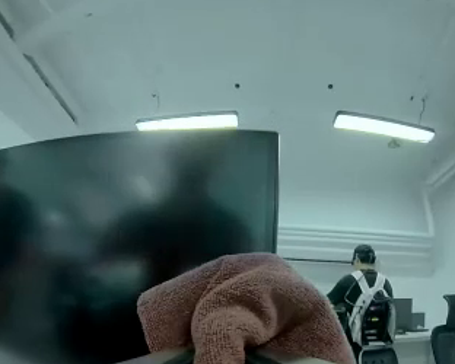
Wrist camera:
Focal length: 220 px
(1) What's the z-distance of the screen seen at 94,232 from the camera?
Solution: The depth is 0.15 m.
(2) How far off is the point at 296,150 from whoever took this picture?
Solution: 3.28 m from the camera.
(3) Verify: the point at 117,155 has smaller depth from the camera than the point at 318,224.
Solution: Yep.
